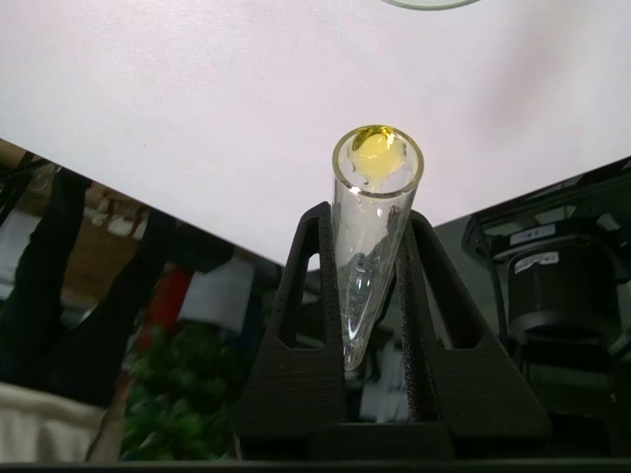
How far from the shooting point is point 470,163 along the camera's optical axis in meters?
0.309

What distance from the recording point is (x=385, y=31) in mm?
229

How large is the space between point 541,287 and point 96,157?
41.8 centimetres

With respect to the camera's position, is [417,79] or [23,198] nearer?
[417,79]

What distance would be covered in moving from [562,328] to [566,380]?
0.039 meters

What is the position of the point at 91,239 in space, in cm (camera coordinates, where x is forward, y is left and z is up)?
(226.3, 117.8, -1.5)

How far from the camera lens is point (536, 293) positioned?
0.340 metres

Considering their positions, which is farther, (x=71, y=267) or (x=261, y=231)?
(x=71, y=267)

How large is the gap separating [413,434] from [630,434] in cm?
32.0

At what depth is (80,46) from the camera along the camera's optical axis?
0.941 feet

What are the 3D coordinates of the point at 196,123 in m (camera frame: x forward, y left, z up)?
(0.335, 0.093, 0.089)

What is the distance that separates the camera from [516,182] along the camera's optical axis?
31.7 cm

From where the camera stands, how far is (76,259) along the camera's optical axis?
219.1cm

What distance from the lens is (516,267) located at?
14.52 inches

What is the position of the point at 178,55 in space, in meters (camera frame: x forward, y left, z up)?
(0.275, 0.088, 0.117)

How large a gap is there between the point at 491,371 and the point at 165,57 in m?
0.280

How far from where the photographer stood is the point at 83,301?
221.7cm

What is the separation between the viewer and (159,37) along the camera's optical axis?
267 mm

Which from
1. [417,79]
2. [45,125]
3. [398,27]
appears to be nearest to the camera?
[398,27]

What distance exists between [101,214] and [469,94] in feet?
7.397

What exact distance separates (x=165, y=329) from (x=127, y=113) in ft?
6.961

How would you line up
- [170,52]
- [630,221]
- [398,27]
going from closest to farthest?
[398,27] → [170,52] → [630,221]
